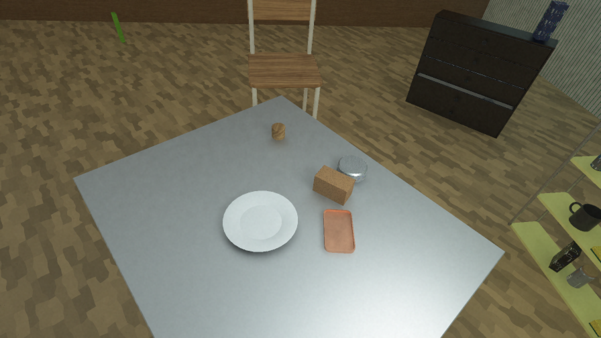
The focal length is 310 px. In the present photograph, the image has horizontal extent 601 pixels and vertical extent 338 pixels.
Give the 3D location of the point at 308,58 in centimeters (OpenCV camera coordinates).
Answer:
(5.5, -73.0, 206.9)

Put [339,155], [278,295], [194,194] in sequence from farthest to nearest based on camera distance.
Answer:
[339,155] > [194,194] > [278,295]

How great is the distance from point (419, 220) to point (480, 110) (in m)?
1.838

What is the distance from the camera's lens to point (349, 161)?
90.0cm

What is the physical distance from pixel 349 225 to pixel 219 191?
35.4 cm

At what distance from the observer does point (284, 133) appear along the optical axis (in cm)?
100.0

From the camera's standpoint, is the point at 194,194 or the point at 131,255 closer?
the point at 131,255

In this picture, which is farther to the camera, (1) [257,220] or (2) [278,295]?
(1) [257,220]

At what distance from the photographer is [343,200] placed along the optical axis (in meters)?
0.810

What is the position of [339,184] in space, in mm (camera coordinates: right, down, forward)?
(101, 39, 801)

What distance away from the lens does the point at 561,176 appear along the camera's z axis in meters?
2.096

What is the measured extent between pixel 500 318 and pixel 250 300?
4.298 feet

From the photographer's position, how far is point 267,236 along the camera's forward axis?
740 mm

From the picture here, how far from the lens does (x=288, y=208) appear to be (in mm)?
791

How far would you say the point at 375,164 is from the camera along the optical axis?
94.9 cm

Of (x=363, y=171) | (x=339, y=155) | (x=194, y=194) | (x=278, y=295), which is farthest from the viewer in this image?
(x=339, y=155)

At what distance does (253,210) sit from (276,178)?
13.0 centimetres

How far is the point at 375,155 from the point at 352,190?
1336mm

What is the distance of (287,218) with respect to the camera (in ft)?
2.537

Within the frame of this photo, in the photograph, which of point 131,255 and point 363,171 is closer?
point 131,255

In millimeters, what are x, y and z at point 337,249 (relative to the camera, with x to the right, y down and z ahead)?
(85, 187, 729)

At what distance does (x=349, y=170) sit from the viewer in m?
0.874

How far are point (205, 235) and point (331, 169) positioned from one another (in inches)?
14.05
